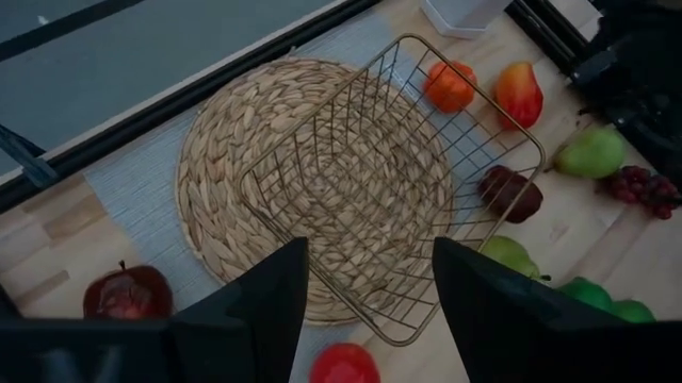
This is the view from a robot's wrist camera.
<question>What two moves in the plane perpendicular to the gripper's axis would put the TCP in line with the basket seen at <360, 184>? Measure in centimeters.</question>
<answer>right: 1.2 and down: 9.2</answer>
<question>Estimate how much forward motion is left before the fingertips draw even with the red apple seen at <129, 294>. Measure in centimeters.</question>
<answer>18.0</answer>
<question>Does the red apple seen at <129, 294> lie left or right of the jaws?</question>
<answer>left</answer>
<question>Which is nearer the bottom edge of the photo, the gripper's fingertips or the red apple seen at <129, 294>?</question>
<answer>the red apple seen at <129, 294></answer>
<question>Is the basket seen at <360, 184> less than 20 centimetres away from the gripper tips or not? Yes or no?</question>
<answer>no</answer>
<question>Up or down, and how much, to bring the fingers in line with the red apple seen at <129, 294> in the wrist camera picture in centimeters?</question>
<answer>down: 14.8</answer>
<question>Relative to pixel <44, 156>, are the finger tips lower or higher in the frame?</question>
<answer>lower</answer>
